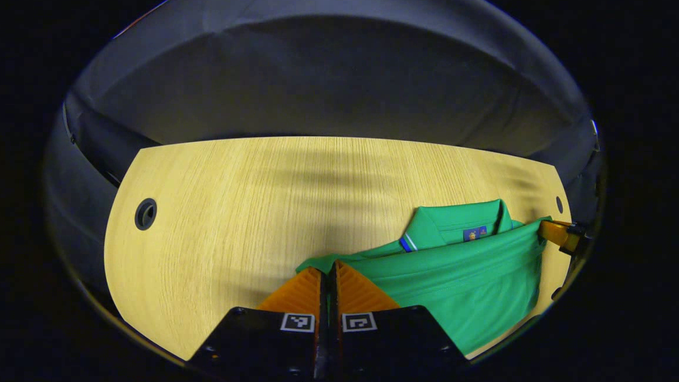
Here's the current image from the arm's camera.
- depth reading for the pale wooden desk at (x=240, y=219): 21.1 centimetres
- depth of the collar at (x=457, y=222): 21.8 centimetres
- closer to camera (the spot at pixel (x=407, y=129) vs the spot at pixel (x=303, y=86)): the spot at pixel (x=303, y=86)
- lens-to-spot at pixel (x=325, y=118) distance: 21.4 centimetres
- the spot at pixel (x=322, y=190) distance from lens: 24.2 centimetres
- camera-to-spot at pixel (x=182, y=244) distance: 17.9 centimetres
